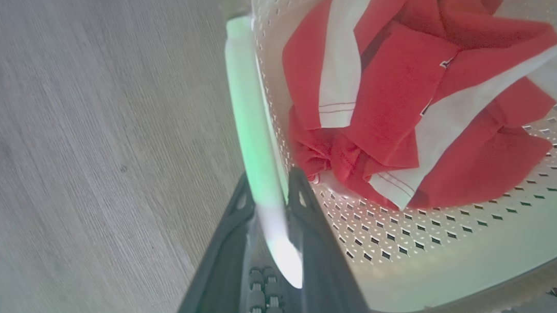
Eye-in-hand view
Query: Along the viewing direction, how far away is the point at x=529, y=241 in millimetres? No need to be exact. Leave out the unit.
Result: 165
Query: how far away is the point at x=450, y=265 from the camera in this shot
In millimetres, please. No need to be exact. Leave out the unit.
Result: 169
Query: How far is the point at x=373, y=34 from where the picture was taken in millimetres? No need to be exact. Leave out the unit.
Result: 161
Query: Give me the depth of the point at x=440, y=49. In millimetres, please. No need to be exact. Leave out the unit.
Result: 151
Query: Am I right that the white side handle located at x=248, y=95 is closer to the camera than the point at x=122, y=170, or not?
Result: Yep.
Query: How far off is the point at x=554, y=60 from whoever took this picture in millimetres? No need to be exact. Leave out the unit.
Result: 131
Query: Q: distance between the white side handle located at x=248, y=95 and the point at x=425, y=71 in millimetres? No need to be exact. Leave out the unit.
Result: 129
